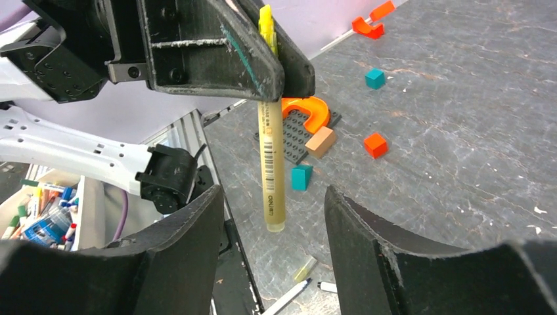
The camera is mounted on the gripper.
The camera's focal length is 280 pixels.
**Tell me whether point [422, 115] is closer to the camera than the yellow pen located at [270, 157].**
no

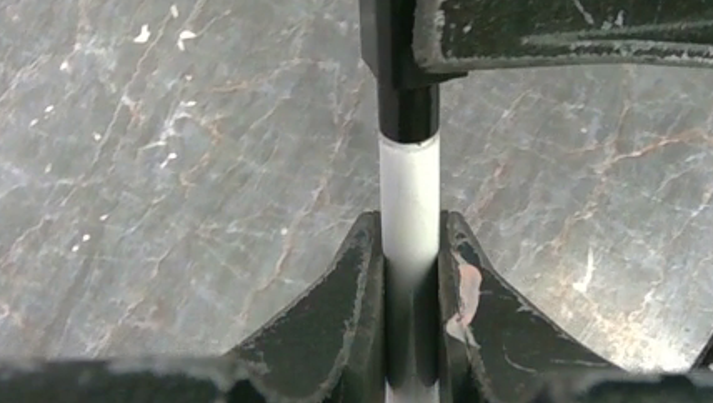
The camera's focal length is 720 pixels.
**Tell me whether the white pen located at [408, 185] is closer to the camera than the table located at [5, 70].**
yes

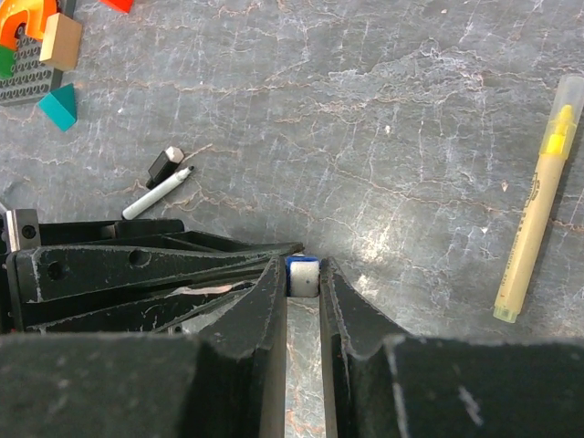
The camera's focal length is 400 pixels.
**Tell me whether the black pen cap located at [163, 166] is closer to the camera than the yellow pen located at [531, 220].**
no

